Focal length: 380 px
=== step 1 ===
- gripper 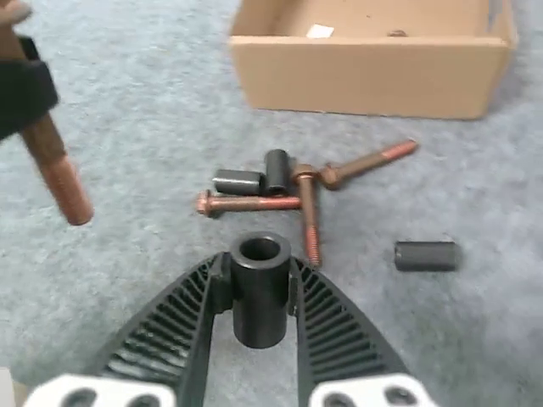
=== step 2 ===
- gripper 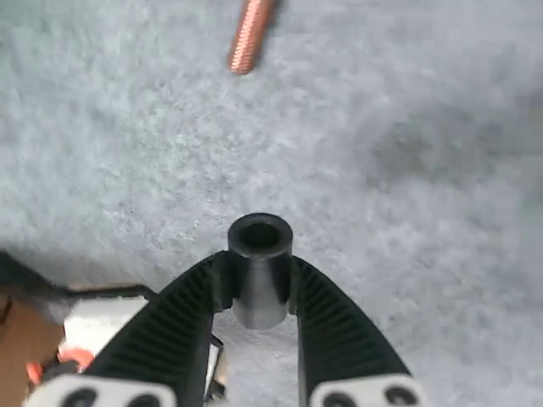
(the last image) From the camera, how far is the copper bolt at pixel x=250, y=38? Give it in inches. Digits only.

5.3

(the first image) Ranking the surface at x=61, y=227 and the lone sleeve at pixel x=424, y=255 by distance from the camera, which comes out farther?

surface at x=61, y=227

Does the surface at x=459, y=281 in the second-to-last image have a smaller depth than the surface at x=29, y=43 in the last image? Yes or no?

no

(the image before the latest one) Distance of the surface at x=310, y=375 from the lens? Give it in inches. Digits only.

3.2

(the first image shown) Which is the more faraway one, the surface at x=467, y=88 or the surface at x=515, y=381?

surface at x=467, y=88

